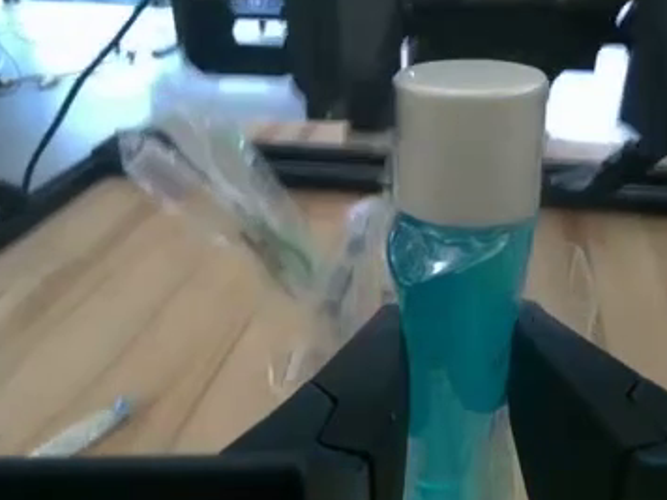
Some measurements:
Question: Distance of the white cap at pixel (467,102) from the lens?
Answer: 8.5 centimetres

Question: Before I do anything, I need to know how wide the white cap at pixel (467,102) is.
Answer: 2.2 centimetres

